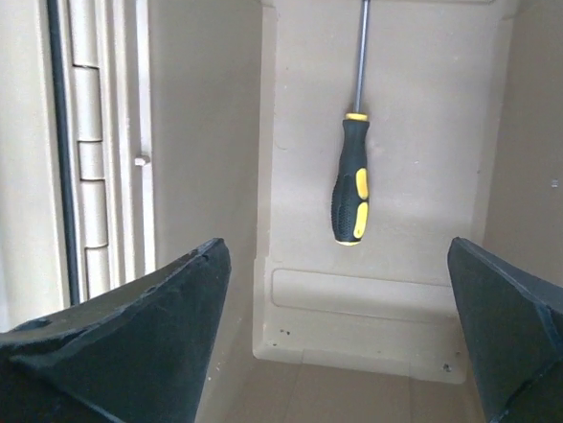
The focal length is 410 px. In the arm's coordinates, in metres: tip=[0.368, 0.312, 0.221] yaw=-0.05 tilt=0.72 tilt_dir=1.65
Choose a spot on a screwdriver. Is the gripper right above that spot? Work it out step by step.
Screwdriver: at (351, 177)
Going straight down, the gripper lands at: (367, 180)
Error right in the image ~ -0.012 m
Error up in the image ~ 0.003 m
Image right, in the arm's axes = (cos(yaw), sin(yaw)) = (cos(-0.05), sin(-0.05)) = (0.999, -0.050)
Image up, in the arm's axes = (-sin(yaw), cos(yaw)) = (0.050, 0.999)
Move = error right * image right + error up * image up = -0.012 * (0.999, -0.050) + 0.003 * (0.050, 0.999) = (-0.012, 0.004) m
New position = tip + move = (0.368, 0.312) + (-0.012, 0.004) = (0.356, 0.316) m
Length of the move = sqrt((-0.012)**2 + 0.004**2) = 0.013 m
Lined up (within 0.02 m)? 0.013 < 0.02, so yes
